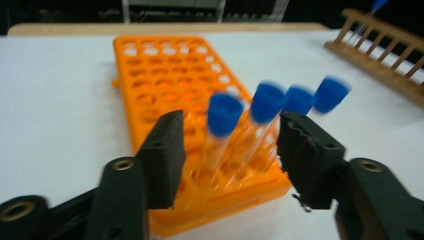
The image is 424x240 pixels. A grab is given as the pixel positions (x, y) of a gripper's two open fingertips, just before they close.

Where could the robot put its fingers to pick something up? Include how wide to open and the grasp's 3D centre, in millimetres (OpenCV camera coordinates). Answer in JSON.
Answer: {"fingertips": [[199, 118], [237, 172]], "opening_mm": 40, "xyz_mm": [2, 12, 117]}

